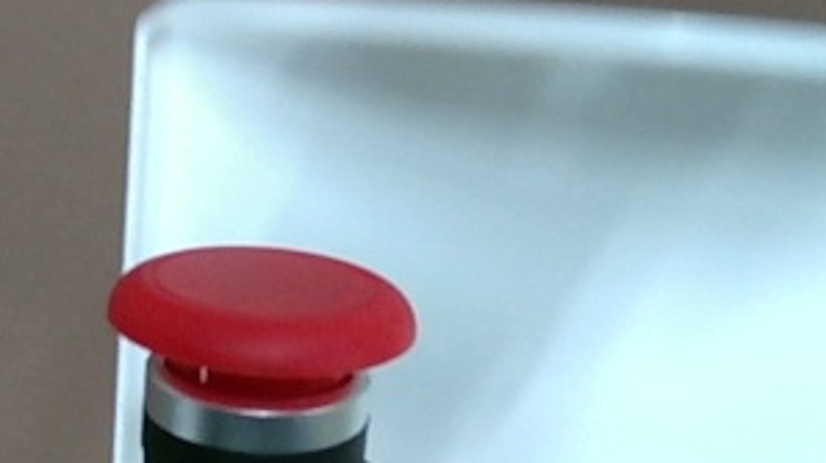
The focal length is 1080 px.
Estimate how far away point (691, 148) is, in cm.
26.9
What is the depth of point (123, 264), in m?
0.33
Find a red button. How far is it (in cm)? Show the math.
Pixel: (273, 325)
Edge pixels: (115, 327), (414, 327)
Span in pixels = 414 − 115 = 299 px
Actual span ≈ 3.7 cm
Depth = focal length × actual span ÷ span in pixels = 1080 × 3.7 ÷ 299 = 13.4 cm
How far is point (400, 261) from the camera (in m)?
0.29
